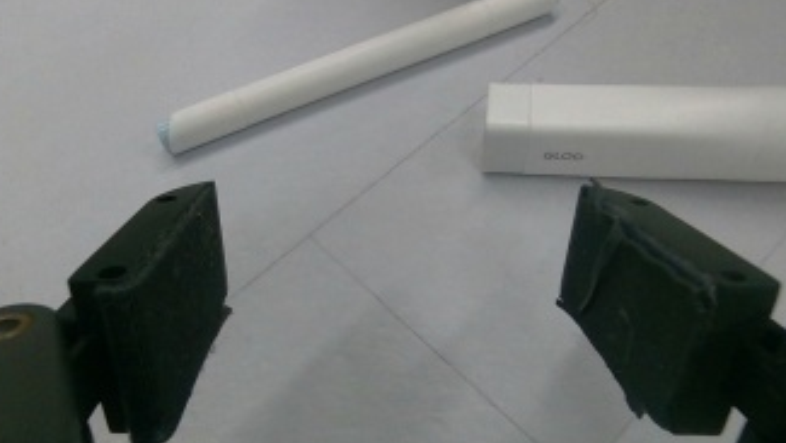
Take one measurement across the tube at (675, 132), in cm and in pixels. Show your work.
Physical size: about 2.4 cm
Opposite edges: (675, 177), (676, 85)
Size in the image = sqrt((676 - 675)^2 + (177 - 85)^2) = 92 px
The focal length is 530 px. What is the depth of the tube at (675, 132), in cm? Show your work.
Distance = focal length * physical size / size in the image = 530 * 2.4 / 92 = 13.8 cm
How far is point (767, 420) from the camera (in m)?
0.068
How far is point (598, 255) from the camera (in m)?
0.096
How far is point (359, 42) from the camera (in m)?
0.195
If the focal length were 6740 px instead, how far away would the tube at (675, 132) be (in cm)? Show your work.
Distance = focal length * physical size / size in the image = 6740 * 2.4 / 92 = 175.8 cm
